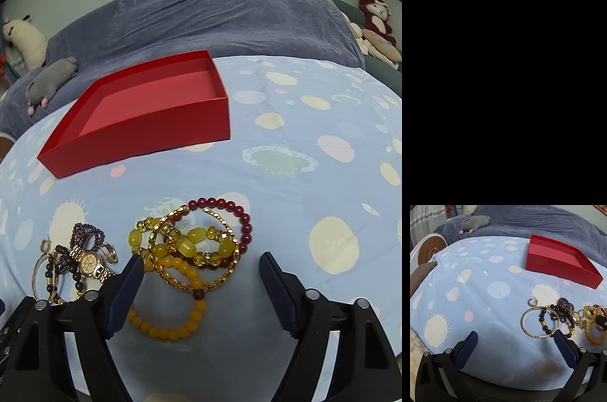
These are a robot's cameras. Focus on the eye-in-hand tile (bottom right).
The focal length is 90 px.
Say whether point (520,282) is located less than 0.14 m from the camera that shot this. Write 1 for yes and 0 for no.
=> 0
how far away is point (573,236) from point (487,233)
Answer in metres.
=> Taking depth into account, point (487,233) and point (573,236) are 1.050 m apart.
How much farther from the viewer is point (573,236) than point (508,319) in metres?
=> Point (573,236) is more remote from the camera than point (508,319) by 0.603 m.
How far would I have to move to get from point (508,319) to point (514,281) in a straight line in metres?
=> The vector from point (508,319) to point (514,281) has a length of 0.091 m.
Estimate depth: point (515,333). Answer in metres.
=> The distance between the lens and point (515,333) is 0.131 m.
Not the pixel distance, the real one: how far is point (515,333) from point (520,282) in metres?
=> A string stretched from point (515,333) to point (520,282) would measure 0.109 m.
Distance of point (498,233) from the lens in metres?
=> Point (498,233) sits 0.735 m from the camera.
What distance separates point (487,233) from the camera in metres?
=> The image puts point (487,233) at a depth of 0.747 m.
